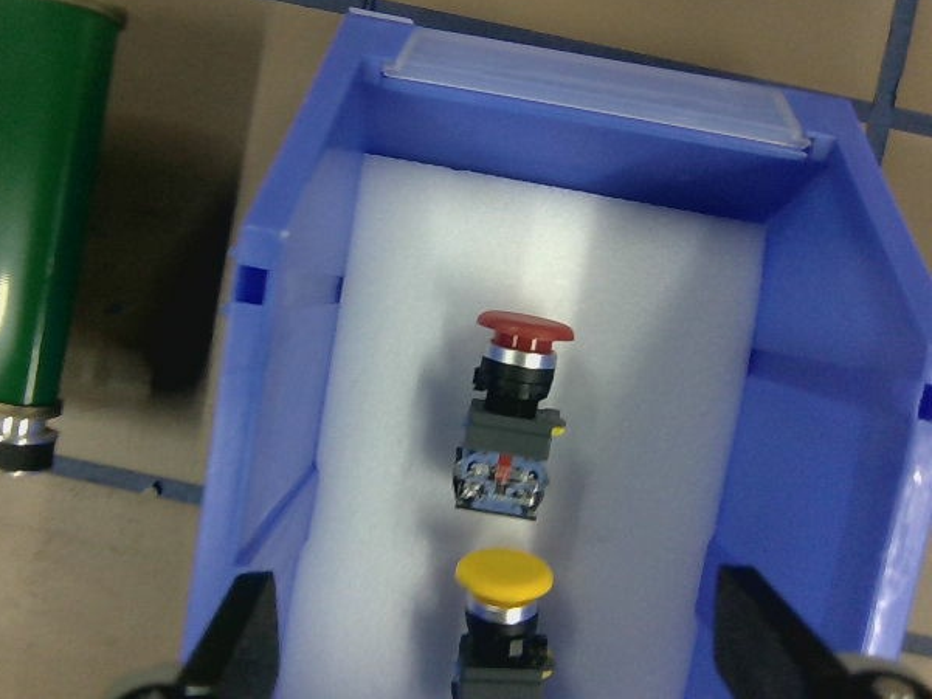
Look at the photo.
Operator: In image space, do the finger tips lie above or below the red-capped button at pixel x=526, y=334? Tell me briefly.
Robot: In the picture, the finger tips are below the red-capped button at pixel x=526, y=334.
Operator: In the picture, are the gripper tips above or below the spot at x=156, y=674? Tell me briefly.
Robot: The gripper tips appear above the spot at x=156, y=674 in the picture.
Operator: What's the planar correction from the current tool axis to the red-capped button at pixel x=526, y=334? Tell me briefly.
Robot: 1.9 cm right and 4.5 cm up.
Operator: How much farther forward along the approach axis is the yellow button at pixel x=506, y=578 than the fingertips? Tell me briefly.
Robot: The yellow button at pixel x=506, y=578: 11.6 cm.
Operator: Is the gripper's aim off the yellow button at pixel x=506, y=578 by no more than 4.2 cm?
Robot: No.
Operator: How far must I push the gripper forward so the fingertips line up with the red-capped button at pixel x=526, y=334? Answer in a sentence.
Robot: It's 11.0 cm.
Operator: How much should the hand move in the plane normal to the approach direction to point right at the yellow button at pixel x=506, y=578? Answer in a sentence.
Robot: The gripper should go 1.3 cm right and 5.2 cm down.
